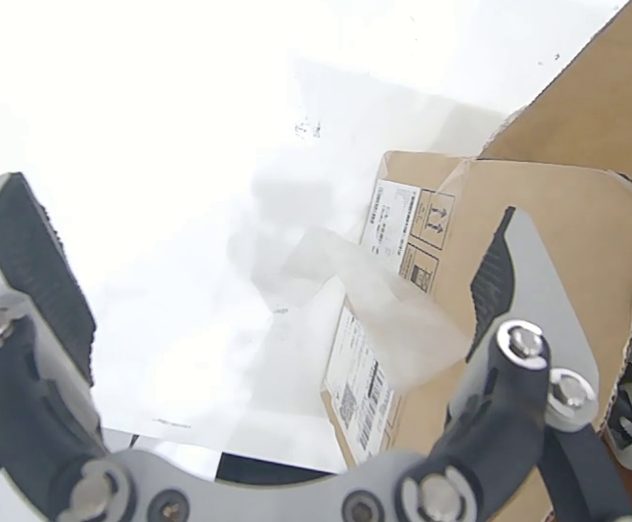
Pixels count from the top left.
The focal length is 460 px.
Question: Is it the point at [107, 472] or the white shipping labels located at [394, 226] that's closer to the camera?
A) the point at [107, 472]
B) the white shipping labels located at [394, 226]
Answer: A) the point at [107, 472]

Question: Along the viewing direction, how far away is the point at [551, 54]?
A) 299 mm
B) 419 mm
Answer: B) 419 mm

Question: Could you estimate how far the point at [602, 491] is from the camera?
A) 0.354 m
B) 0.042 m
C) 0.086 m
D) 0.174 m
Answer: C) 0.086 m

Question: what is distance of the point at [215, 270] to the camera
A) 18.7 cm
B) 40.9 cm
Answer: B) 40.9 cm

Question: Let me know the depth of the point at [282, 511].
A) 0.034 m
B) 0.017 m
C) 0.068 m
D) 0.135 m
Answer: C) 0.068 m

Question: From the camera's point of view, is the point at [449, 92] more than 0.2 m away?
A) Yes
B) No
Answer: A) Yes

